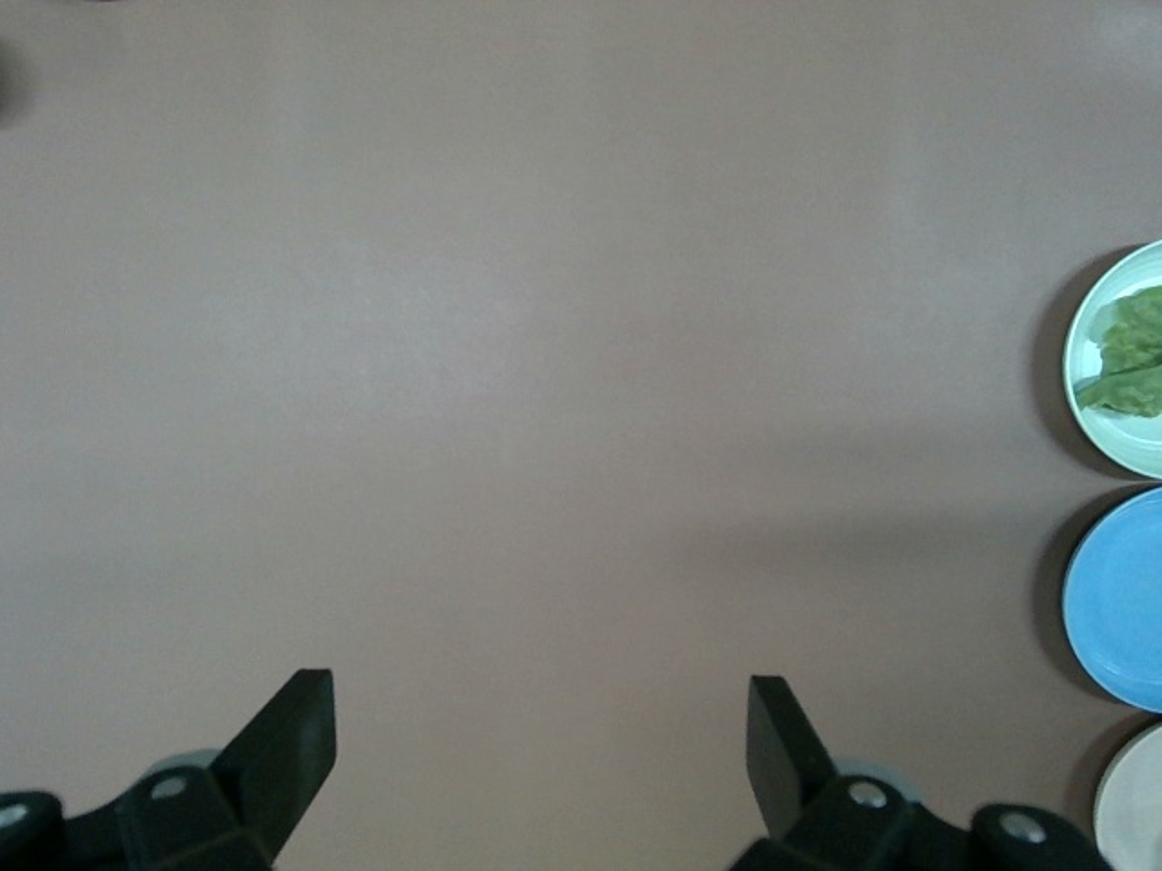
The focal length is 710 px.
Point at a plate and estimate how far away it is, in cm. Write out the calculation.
Position in the image: (1112, 606)
Edge pixels: (1112, 510), (1112, 694)
Apparent size = 694 − 510 = 184 px
True size ≈ 16.1 cm
Distance = focal length × true size ÷ apparent size = 710 × 16.1 ÷ 184 = 62.1 cm
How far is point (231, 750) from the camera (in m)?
0.117
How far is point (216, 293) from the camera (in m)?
0.614
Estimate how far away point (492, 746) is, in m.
0.636
